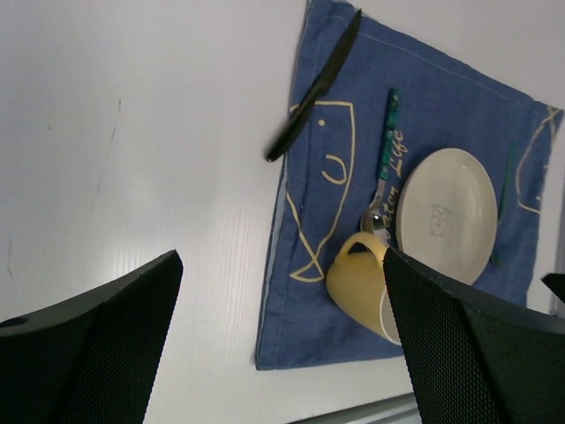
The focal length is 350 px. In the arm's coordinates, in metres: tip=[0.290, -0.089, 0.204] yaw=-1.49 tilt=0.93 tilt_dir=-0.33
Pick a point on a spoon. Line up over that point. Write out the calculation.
Spoon: at (372, 221)
Spot straight below the gripper: (184, 224)
Error right in the image ~ 0.217 m
Error up in the image ~ -0.005 m
Image right, in the arm's axes = (cos(yaw), sin(yaw)) = (cos(-1.49), sin(-1.49)) = (0.081, -0.997)
Image up, in the arm's axes = (-sin(yaw), cos(yaw)) = (0.997, 0.081)
Move = error right * image right + error up * image up = 0.217 * (0.081, -0.997) + (-0.005) * (0.997, 0.081) = (0.013, -0.217) m
Goal = tip + move = (0.290, -0.089) + (0.013, -0.217) = (0.303, -0.306) m
Length of the move = sqrt(0.013**2 + (-0.217)**2) = 0.217 m
Lined up before the move (within 0.02 m)? 0.217 >= 0.02, so no
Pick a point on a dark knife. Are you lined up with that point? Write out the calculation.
Dark knife: at (298, 118)
Spot straight below the gripper: (184, 224)
Error right in the image ~ 0.118 m
Error up in the image ~ 0.107 m
Image right, in the arm's axes = (cos(yaw), sin(yaw)) = (cos(-1.49), sin(-1.49)) = (0.081, -0.997)
Image up, in the arm's axes = (-sin(yaw), cos(yaw)) = (0.997, 0.081)
Move = error right * image right + error up * image up = 0.118 * (0.081, -0.997) + 0.107 * (0.997, 0.081) = (0.116, -0.109) m
Goal = tip + move = (0.290, -0.089) + (0.116, -0.109) = (0.406, -0.198) m
Length of the move = sqrt(0.116**2 + (-0.109)**2) = 0.159 m
Lined up (within 0.02 m)? 0.159 >= 0.02, so no
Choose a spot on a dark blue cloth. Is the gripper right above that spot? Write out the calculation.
Dark blue cloth: at (454, 106)
Spot straight below the gripper: (184, 224)
Error right in the image ~ 0.377 m
Error up in the image ~ 0.152 m
Image right, in the arm's axes = (cos(yaw), sin(yaw)) = (cos(-1.49), sin(-1.49)) = (0.081, -0.997)
Image up, in the arm's axes = (-sin(yaw), cos(yaw)) = (0.997, 0.081)
Move = error right * image right + error up * image up = 0.377 * (0.081, -0.997) + 0.152 * (0.997, 0.081) = (0.182, -0.364) m
Goal = tip + move = (0.290, -0.089) + (0.182, -0.364) = (0.472, -0.453) m
Length of the move = sqrt(0.182**2 + (-0.364)**2) = 0.407 m
Lined up (within 0.02 m)? 0.407 >= 0.02, so no
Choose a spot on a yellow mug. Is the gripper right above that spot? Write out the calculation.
Yellow mug: at (356, 286)
Spot straight below the gripper: (184, 224)
Error right in the image ~ 0.156 m
Error up in the image ~ -0.066 m
Image right, in the arm's axes = (cos(yaw), sin(yaw)) = (cos(-1.49), sin(-1.49)) = (0.081, -0.997)
Image up, in the arm's axes = (-sin(yaw), cos(yaw)) = (0.997, 0.081)
Move = error right * image right + error up * image up = 0.156 * (0.081, -0.997) + (-0.066) * (0.997, 0.081) = (-0.053, -0.161) m
Goal = tip + move = (0.290, -0.089) + (-0.053, -0.161) = (0.237, -0.250) m
Length of the move = sqrt((-0.053)**2 + (-0.161)**2) = 0.169 m
Lined up (within 0.02 m)? 0.169 >= 0.02, so no
